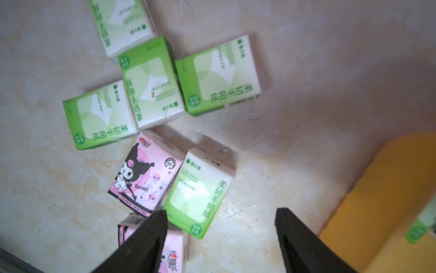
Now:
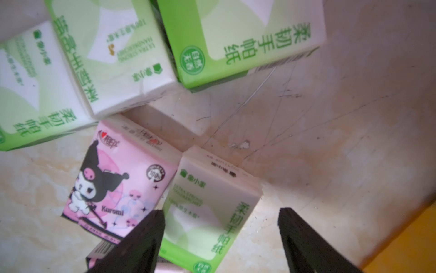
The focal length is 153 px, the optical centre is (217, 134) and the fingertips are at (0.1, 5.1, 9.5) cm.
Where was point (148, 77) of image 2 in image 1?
[170, 108]
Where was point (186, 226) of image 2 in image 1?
[187, 196]
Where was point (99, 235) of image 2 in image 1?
[130, 205]
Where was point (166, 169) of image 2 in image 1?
[176, 161]
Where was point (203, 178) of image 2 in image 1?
[200, 164]
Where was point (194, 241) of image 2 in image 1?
[192, 208]
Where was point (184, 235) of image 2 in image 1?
[186, 203]
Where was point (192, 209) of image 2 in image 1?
[192, 184]
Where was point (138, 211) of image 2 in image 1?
[157, 188]
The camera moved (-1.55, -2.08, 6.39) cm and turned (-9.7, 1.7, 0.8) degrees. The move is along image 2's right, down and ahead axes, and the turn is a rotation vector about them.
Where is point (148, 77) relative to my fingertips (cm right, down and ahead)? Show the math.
In image 1: (170, 108)
Lens distortion: small
Corrected for the turn = (170, 108) rotated by (9.7, -1.7, -0.8) degrees = (162, 81)
Shift in x = 162 - 148 = 14 px
Pixels from centre = 162 - 217 = -55 px
Depth = (focal length * move right - pixels from centre * move ahead) / shift = (153 * (-1.55) - (-55) * 6.39) / 14 = (-237.15 - (-351.45)) / 14 = 114.3 / 14 = 8.2 cm
Right of the camera = (x - centre x) * depth / focal length = (148 - 217) * 8.2 / 153 = -3.7 cm
Down from the camera = (y - centre y) * depth / focal length = (77 - 134) * 8.2 / 153 = -3.1 cm
Offset = (right, down, depth) - fingertips = (-3.7, -3.1, 8.2) - (0.1, 5.1, 9.5) = (-3.8, -8.2, -1.3) cm
Would closing now pinch that exact spot? no
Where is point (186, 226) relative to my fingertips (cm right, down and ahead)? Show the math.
In image 1: (187, 196)
Lens distortion: small
Corrected for the turn = (187, 196) rotated by (9.7, -1.7, -0.8) degrees = (185, 168)
Shift in y = 168 - 226 = -58 px
Pixels from centre = 168 - 134 = 34 px
Depth = (focal length * move down - pixels from centre * move ahead) / shift = (153 * (-2.08) - 34 * 6.39) / (-58) = (-318.24 - 217.26) / (-58) = -535.5 / (-58) = 9.2 cm
Right of the camera ~ -1.9 cm
Down from the camera ~ 5.2 cm
Offset = (right, down, depth) - fingertips = (-1.9, 5.2, 9.2) - (0.1, 5.1, 9.5) = (-2.0, 0.1, -0.3) cm
Would closing now pinch that exact spot? yes
